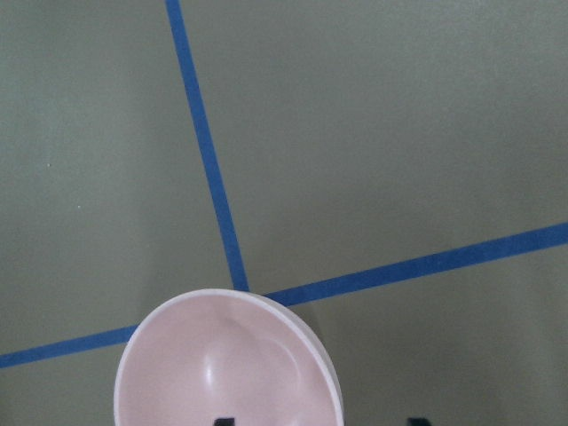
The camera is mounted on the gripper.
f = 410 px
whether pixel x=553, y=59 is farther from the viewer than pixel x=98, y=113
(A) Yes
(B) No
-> B
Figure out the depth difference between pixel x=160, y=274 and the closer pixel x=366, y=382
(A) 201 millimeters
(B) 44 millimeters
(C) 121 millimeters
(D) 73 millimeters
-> B
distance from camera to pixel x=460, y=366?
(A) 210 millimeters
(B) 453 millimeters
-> A
